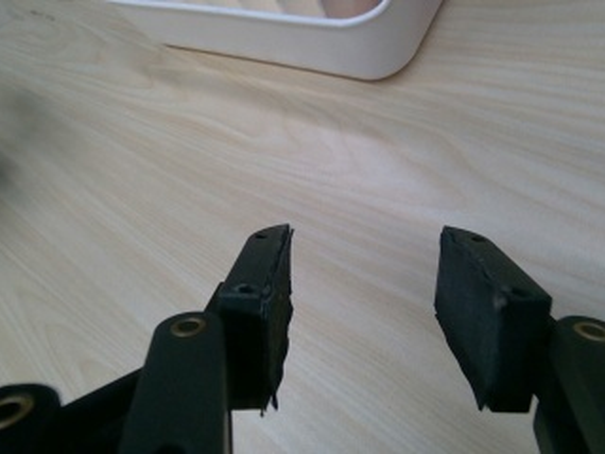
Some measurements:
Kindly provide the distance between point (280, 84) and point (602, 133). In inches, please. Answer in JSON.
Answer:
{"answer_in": 6.7}
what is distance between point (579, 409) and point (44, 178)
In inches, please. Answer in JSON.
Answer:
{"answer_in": 14.0}
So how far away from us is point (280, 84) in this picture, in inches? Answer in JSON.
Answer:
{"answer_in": 9.9}
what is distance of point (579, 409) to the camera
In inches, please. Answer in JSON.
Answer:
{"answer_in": 2.1}
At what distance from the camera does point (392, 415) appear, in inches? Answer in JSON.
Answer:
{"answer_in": 6.4}
